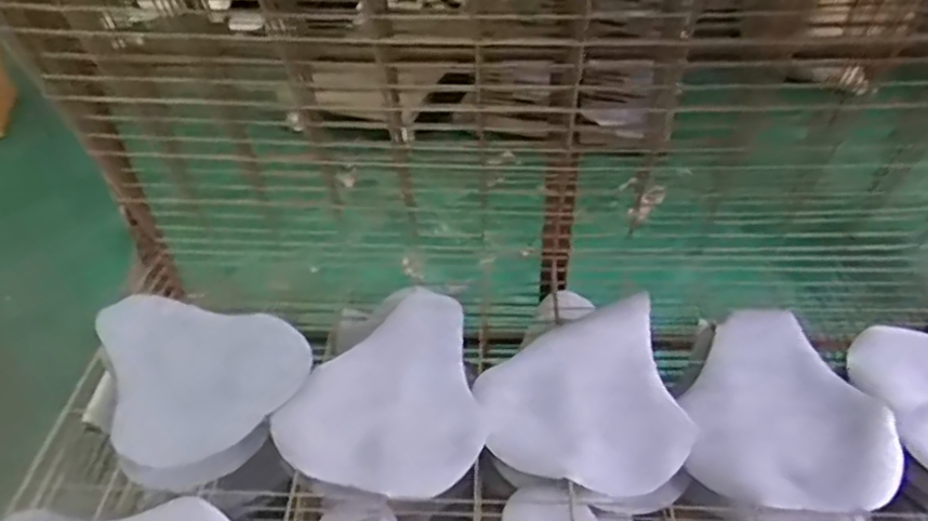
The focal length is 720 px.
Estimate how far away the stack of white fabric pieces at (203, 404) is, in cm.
88.8
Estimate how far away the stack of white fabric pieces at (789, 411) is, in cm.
83.2
